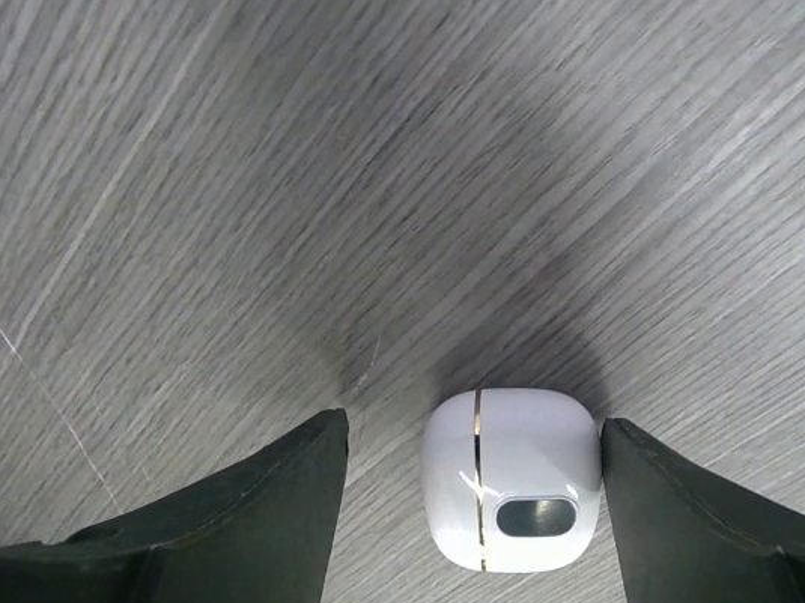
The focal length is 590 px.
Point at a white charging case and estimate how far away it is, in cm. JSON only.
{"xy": [512, 456], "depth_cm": 13.4}
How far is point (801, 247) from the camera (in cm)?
12.8
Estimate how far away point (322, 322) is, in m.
0.14
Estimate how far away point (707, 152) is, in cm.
11.9
